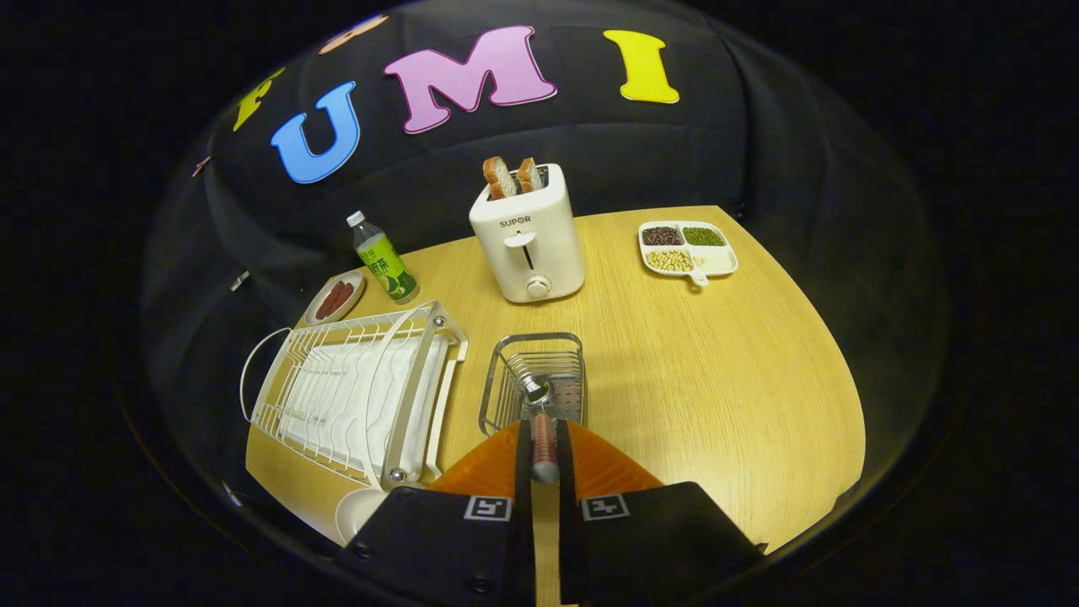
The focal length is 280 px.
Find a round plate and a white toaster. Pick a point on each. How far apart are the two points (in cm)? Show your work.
Round plate: pixel (350, 276), depth ≈ 60.1 cm
White toaster: pixel (523, 224), depth ≈ 29.1 cm
Difference in the image plane ≈ 50.1 cm
Depth difference = 60.1 − 29.1 = 31.0 cm
Total distance = √(difference in the image plane² + depth difference²) = √(50.1² + 31.0²) = 58.9 cm
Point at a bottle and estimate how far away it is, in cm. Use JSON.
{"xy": [376, 251], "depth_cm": 38.6}
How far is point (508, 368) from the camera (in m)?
0.240
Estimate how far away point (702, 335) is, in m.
0.284
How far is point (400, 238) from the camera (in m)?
0.663
